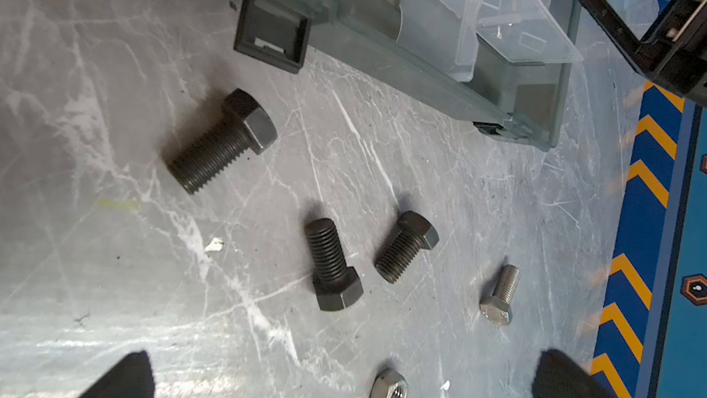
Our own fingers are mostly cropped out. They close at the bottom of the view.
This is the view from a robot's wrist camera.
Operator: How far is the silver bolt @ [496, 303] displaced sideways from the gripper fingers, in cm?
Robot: Right 13.0cm
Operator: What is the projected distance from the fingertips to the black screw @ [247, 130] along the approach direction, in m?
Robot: 0.079m
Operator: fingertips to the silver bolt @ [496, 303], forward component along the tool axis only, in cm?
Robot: 18.4cm
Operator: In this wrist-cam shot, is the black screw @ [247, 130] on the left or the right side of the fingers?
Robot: Left
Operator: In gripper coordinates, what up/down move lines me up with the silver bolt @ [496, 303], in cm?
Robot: Down 17.5cm
